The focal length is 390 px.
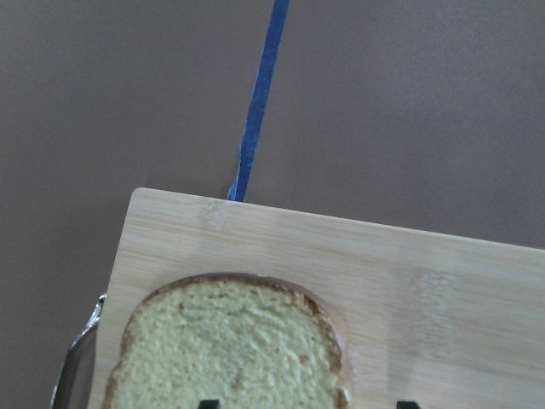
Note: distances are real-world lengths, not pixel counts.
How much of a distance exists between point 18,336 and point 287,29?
25.1cm

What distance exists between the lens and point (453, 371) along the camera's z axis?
6.91 inches

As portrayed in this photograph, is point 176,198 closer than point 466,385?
No

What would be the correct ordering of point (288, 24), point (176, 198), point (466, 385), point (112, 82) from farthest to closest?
point (112, 82) > point (288, 24) > point (176, 198) > point (466, 385)

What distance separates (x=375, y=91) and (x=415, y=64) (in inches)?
1.03

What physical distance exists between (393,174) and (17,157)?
247 mm

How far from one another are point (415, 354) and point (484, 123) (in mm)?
121

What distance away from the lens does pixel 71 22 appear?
28.0 centimetres

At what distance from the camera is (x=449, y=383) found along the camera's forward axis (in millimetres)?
175

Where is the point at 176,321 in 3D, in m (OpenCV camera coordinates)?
(-0.045, 0.055, 0.183)

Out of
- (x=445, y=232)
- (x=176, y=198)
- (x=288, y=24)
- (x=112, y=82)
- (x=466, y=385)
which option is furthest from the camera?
(x=112, y=82)

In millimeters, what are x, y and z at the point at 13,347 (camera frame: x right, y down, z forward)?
(-160, 89, 241)

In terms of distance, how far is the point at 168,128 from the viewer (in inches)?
9.65

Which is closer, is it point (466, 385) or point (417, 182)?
point (466, 385)

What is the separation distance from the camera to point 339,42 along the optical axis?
23.0 cm

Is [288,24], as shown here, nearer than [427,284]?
No

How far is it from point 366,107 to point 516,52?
3.21 inches

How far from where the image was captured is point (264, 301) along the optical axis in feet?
0.58

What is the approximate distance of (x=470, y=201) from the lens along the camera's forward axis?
197 millimetres

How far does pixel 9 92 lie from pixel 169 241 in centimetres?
17.9

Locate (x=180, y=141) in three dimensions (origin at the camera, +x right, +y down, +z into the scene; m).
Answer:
(-0.057, -0.038, 0.241)

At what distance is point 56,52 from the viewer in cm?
27.8

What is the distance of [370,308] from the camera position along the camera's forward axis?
7.37 inches
